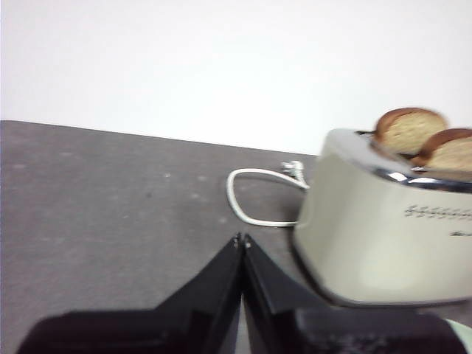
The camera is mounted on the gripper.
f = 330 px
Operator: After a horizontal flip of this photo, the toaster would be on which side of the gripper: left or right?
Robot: left
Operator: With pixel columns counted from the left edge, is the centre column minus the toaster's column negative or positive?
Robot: negative
